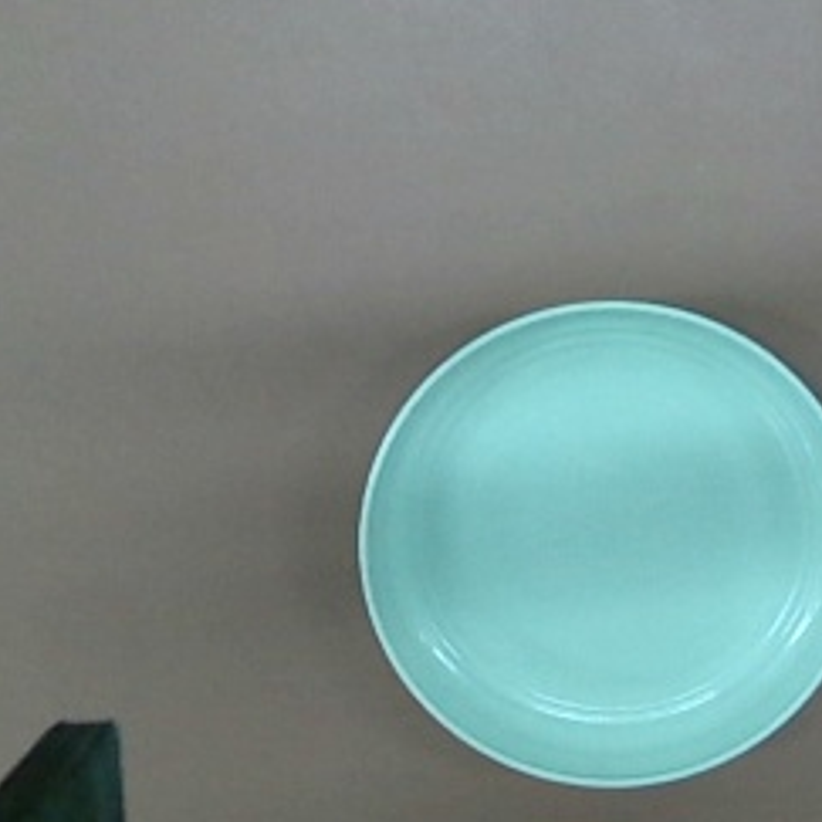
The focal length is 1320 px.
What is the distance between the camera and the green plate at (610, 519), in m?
~0.530 m
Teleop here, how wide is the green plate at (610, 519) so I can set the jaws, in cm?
~19.6 cm
